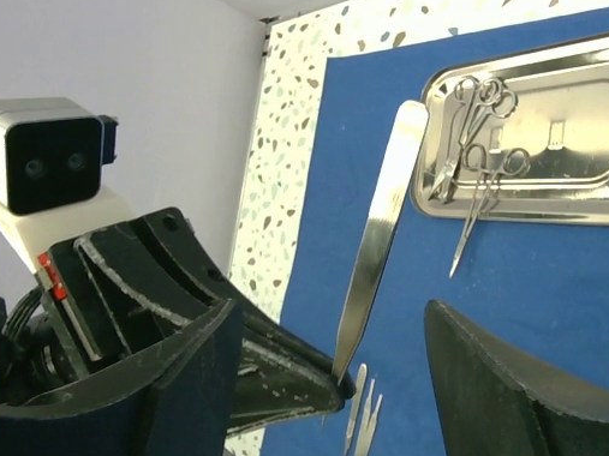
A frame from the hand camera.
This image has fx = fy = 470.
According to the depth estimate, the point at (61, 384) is 23.0 cm from the camera.
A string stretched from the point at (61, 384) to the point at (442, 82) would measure 46.2 cm.
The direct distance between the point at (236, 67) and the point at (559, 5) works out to 55.2 cm.
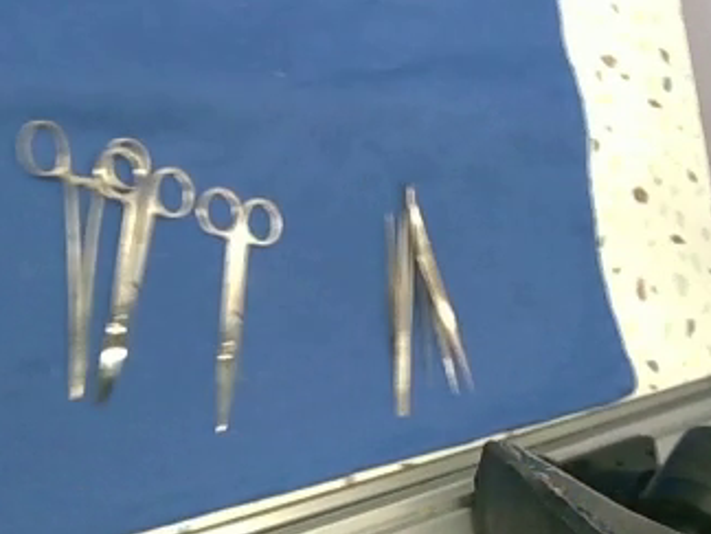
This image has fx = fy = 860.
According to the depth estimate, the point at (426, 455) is 55.2 cm from the camera.
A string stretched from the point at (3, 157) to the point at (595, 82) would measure 49.3 cm.
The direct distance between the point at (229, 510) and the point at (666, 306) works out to 44.5 cm.
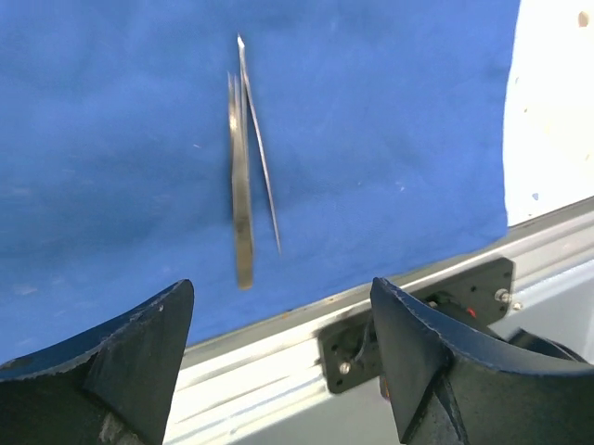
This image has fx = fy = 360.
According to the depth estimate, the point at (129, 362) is 9.1 cm from the camera.
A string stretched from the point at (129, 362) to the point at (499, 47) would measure 28.9 cm.
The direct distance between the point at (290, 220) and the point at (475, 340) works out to 16.8 cm.
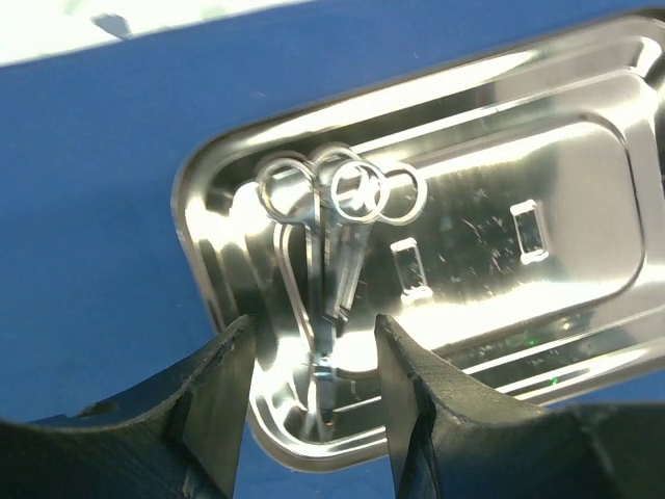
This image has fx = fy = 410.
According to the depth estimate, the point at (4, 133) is 17.6 cm from the camera.
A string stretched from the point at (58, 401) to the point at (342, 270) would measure 15.0 cm.
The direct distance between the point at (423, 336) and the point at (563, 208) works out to 9.0 cm.
